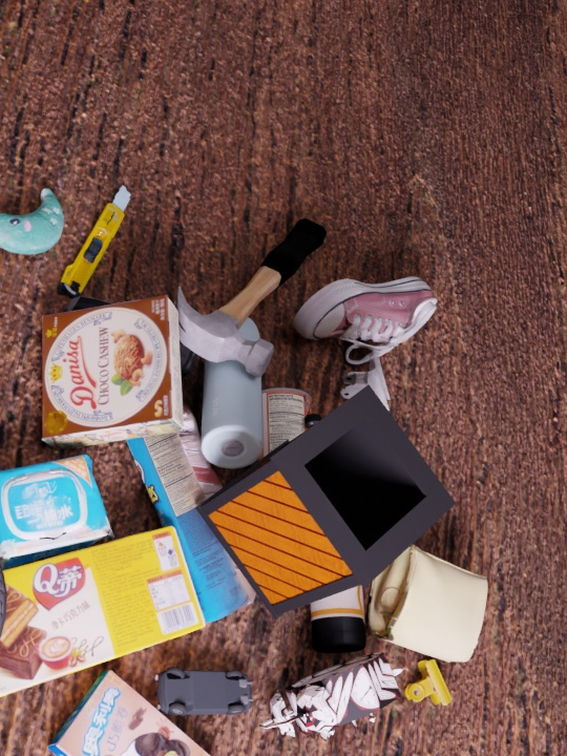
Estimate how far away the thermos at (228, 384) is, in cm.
107.8
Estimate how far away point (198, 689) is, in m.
0.96
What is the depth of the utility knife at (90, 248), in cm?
113.8
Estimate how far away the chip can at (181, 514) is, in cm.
102.9
